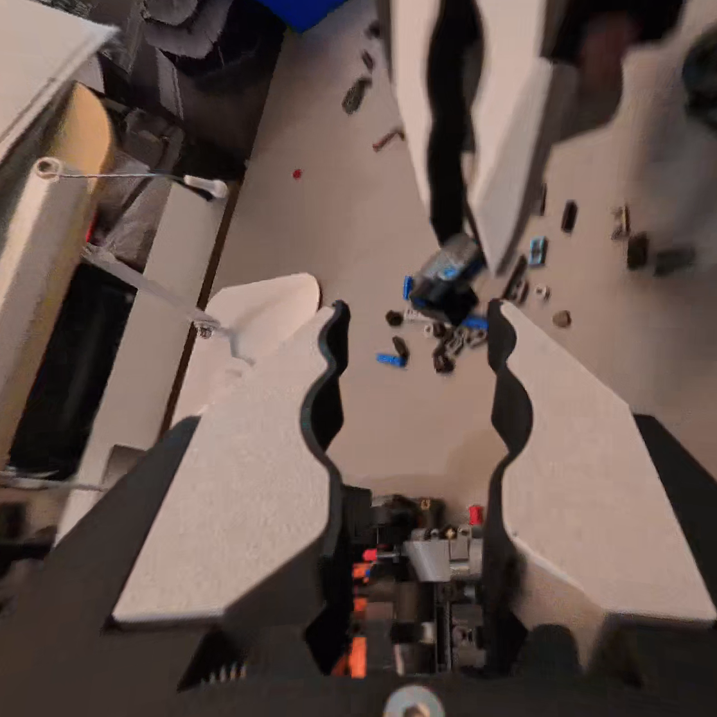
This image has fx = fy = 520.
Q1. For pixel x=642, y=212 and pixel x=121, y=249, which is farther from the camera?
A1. pixel x=121, y=249

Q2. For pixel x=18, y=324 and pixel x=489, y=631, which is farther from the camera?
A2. pixel x=18, y=324

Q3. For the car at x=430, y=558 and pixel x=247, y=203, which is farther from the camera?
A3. pixel x=247, y=203

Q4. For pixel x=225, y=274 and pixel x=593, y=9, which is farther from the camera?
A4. pixel x=225, y=274

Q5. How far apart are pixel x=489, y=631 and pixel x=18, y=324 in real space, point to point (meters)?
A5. 0.279 m

